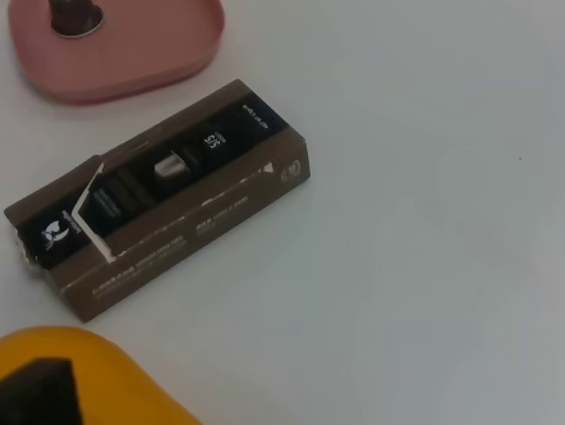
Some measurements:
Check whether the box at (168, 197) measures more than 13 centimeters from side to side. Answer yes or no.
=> no
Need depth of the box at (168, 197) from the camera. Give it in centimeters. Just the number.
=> 40.9
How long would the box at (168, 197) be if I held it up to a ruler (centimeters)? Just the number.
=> 15.0
